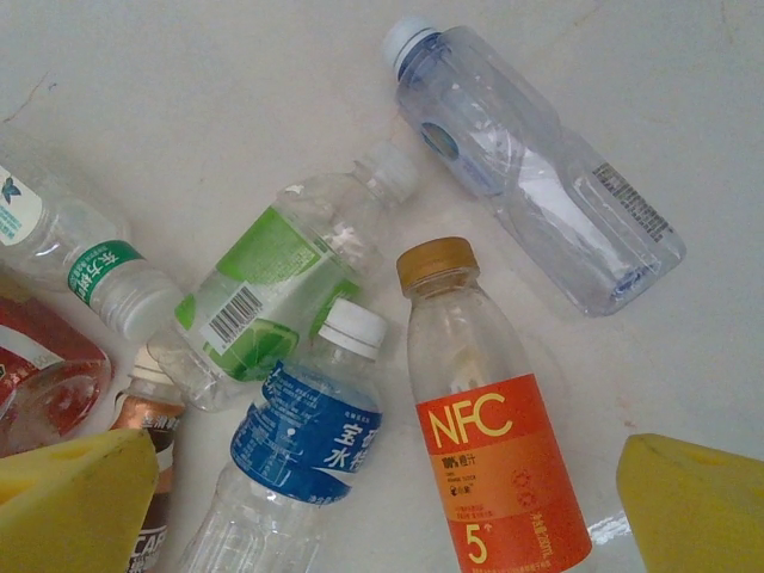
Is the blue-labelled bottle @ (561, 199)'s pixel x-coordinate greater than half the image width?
yes
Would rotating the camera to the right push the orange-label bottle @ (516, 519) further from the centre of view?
no
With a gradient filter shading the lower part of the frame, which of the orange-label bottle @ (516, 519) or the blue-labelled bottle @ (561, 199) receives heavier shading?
the orange-label bottle
